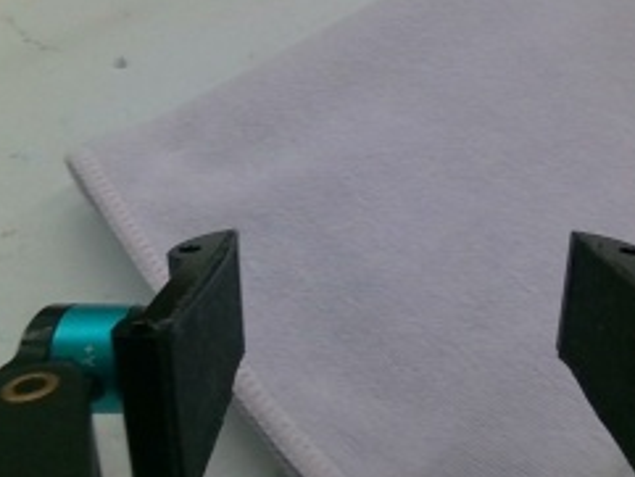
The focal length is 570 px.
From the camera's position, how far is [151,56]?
246 millimetres

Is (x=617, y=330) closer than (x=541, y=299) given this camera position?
Yes

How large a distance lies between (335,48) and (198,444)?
0.18 m

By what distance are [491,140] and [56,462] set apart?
182 millimetres

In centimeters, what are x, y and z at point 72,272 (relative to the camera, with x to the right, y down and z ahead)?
(-7.7, 1.1, 18.4)

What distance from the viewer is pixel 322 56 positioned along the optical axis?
0.22 m

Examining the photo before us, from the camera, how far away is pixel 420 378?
0.505 feet

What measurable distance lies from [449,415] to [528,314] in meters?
0.04

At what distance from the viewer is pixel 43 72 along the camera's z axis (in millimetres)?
240

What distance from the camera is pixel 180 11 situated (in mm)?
264

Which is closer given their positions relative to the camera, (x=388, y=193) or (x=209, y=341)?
(x=209, y=341)

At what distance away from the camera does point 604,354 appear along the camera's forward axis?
0.08 meters

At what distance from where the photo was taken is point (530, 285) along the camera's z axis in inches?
6.73

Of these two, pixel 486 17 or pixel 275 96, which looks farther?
pixel 486 17

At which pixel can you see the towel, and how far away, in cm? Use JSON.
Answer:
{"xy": [475, 180], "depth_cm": 19.4}

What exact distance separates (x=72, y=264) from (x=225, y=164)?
0.06 metres

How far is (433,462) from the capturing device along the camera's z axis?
13.6cm

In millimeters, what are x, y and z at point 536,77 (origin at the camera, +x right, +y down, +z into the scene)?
(87, -64, 223)
